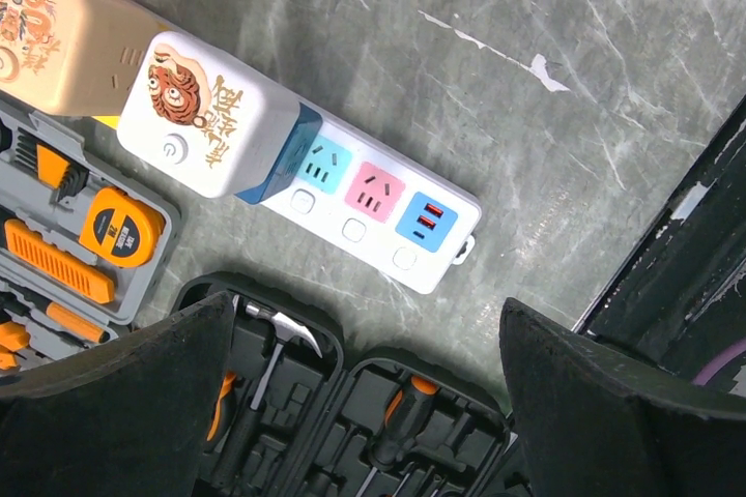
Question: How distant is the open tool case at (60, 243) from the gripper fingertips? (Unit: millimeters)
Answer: 346

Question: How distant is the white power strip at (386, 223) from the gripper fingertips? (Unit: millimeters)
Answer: 173

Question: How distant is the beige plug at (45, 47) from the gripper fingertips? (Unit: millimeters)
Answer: 180

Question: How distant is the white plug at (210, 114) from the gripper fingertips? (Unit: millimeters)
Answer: 110

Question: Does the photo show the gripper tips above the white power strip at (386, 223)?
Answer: no

